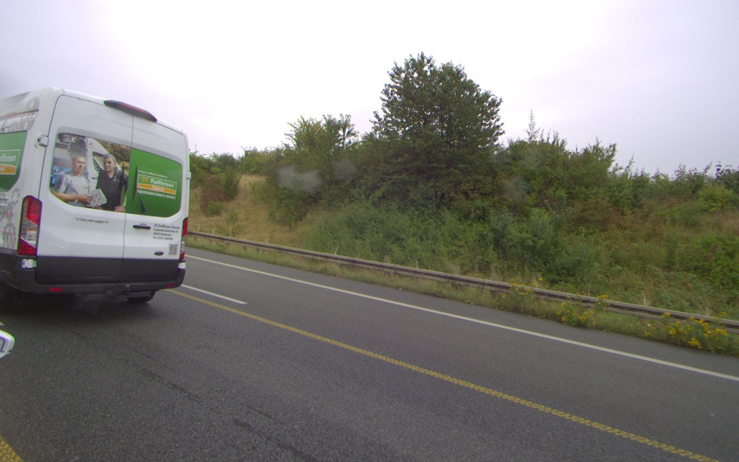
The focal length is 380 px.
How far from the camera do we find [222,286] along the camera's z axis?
886 cm

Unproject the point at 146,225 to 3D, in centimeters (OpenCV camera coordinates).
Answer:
(-291, -19, 491)

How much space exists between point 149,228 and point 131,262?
46cm

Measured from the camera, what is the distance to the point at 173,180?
5.22m

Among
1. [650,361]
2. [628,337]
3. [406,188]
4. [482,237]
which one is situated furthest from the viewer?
[406,188]

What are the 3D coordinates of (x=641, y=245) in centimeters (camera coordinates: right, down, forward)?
(1063, 16, 1495)

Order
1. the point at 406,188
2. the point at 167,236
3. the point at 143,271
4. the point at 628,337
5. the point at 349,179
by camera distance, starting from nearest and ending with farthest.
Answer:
the point at 143,271 → the point at 167,236 → the point at 628,337 → the point at 406,188 → the point at 349,179

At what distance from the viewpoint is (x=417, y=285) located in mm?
13203

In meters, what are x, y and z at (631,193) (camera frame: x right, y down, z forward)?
(12.57, -2.23, 18.32)

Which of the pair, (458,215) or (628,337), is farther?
(458,215)

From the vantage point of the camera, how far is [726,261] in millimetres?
13092

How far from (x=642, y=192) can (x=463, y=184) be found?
8.99 meters

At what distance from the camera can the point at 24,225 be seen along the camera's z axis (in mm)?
4136

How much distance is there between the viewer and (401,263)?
14.1 metres

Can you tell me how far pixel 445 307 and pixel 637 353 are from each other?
167 inches

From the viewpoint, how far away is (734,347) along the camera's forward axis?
879 cm

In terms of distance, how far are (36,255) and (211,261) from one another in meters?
10.0

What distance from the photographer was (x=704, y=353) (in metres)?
8.49

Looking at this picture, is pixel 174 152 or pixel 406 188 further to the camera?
pixel 406 188

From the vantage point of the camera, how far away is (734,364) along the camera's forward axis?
25.0 feet

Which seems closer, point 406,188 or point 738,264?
point 738,264

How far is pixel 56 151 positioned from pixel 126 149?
0.69 meters

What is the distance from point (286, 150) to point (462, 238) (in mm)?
21271
